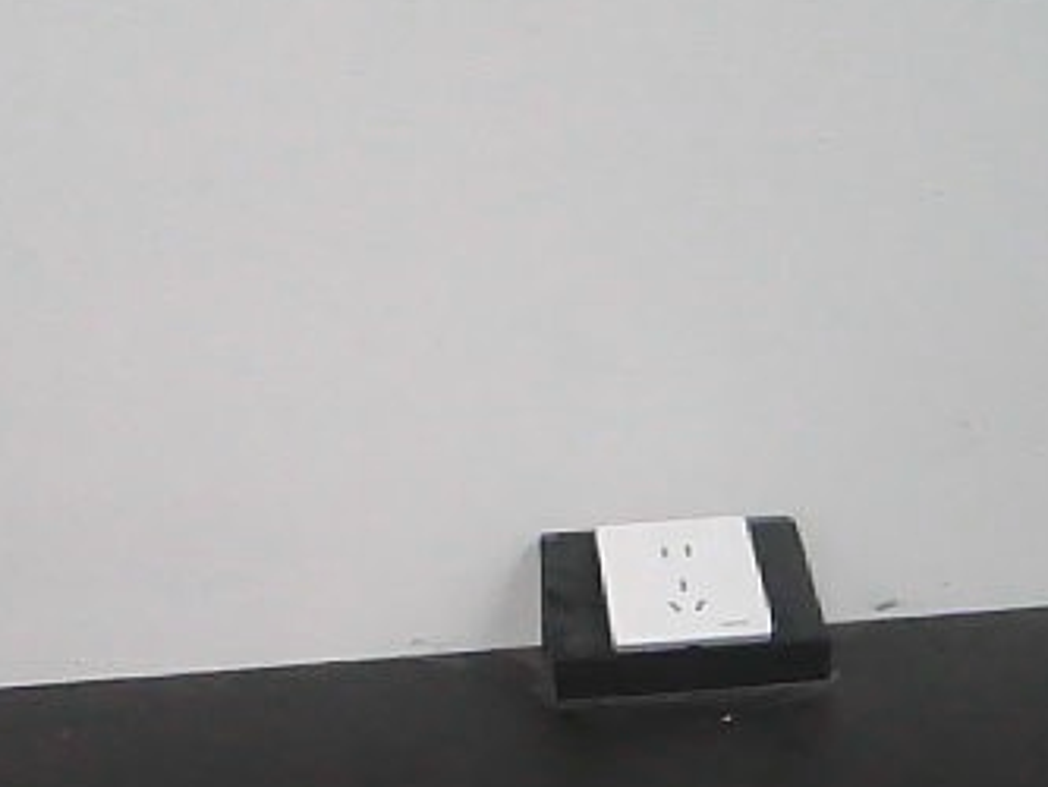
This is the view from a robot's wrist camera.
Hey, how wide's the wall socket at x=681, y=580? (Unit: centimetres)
8.3 centimetres.
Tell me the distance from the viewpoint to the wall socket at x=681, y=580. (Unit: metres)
0.841 metres.
